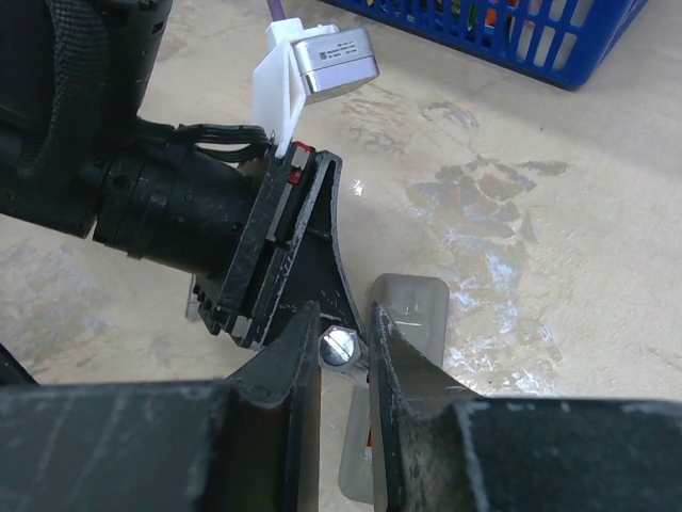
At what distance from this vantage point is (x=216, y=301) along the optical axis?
17.9 centimetres

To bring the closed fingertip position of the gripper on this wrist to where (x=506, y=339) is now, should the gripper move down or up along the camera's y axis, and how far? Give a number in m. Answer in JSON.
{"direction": "down", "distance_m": 0.029}

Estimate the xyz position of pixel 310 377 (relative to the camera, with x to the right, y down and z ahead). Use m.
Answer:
(-0.008, 0.023, 0.083)

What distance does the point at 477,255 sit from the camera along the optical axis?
281mm

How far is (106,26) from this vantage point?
0.113 meters

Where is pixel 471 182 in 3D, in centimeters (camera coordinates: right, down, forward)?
(8.9, -5.8, 30.6)

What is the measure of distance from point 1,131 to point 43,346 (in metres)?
0.227

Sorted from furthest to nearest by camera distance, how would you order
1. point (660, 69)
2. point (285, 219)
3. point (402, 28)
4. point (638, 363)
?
point (402, 28) → point (660, 69) → point (638, 363) → point (285, 219)

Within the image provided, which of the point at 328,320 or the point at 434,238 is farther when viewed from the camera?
the point at 434,238

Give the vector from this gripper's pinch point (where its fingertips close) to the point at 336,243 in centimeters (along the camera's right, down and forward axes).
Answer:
(-0.5, -2.7, 5.8)

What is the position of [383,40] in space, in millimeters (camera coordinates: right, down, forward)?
(31, -206, 386)

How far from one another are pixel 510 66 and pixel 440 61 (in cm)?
5.9

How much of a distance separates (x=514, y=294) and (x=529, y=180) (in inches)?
3.49

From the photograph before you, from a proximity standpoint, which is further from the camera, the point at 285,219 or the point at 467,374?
the point at 467,374

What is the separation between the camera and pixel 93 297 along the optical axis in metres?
0.320

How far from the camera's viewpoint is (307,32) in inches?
7.22

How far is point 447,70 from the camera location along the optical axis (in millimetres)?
356

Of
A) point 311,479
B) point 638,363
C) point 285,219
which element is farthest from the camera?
point 638,363

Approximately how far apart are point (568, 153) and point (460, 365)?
0.176 meters

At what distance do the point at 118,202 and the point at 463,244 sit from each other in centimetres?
20.8

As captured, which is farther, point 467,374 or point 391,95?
point 391,95

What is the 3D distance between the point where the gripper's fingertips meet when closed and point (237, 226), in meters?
0.069

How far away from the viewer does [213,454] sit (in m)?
0.034

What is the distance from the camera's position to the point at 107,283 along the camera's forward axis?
1.061 feet

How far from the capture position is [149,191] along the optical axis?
0.552 feet

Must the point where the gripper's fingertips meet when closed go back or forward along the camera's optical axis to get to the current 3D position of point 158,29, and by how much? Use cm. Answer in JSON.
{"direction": "back", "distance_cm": 2.4}

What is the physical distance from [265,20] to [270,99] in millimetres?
292
